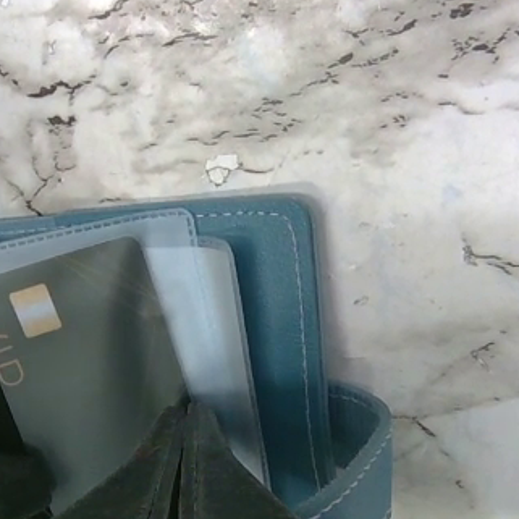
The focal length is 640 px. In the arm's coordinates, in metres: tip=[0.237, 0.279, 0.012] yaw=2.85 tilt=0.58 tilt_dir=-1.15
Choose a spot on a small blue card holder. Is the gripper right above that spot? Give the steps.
Small blue card holder: at (327, 432)
Going straight down, the gripper lands at: (200, 404)
Gap right in the image: about 0.032 m
Gap up in the image: about 0.003 m
Image right, in the arm's axes = (cos(yaw), sin(yaw)) = (cos(2.85), sin(2.85)) = (-0.958, 0.287)
Image up, in the arm's axes = (-sin(yaw), cos(yaw)) = (-0.287, -0.958)
Move = gap right * image right + gap up * image up = 0.032 * (-0.958, 0.287) + 0.003 * (-0.287, -0.958) = (-0.032, 0.006) m
Target = tip + move = (0.237, 0.279) + (-0.032, 0.006) = (0.205, 0.285) m
Length of the move = sqrt((-0.032)^2 + 0.006^2) = 0.033 m
Lined up (within 0.02 m)? 0.033 >= 0.02, so no
